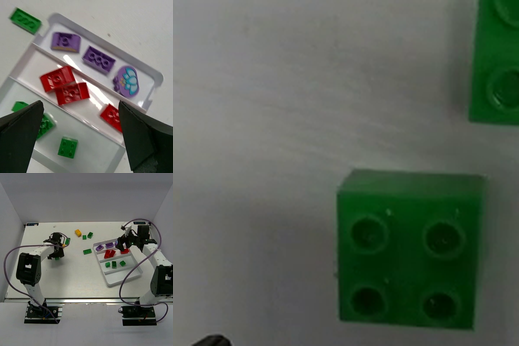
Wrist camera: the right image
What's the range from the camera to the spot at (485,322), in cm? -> ~17 cm
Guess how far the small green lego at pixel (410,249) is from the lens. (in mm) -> ~147 mm
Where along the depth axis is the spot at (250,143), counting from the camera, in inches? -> ~7 in
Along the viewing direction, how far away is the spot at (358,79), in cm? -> ~16 cm
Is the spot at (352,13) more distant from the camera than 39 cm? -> nope
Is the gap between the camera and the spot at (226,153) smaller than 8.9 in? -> yep
